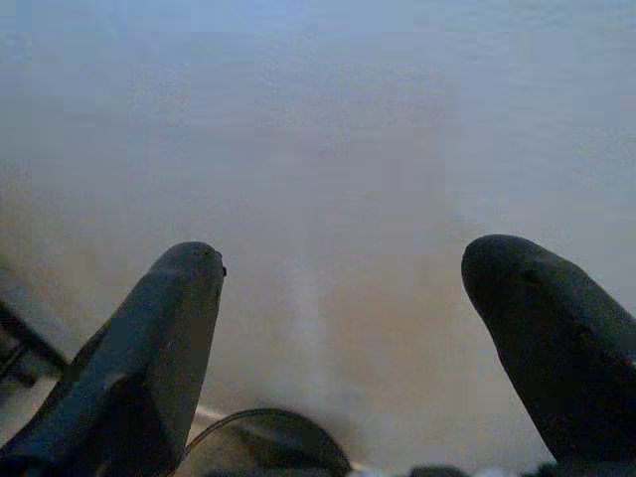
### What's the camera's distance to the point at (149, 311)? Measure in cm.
Close to 6.6 cm.

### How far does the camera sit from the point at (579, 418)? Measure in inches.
2.6 in, roughly.

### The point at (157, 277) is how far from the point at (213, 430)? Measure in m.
Close to 0.542 m.

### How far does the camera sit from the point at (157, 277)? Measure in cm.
7.6 cm, roughly.

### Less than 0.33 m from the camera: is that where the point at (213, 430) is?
No

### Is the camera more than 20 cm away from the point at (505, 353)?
No

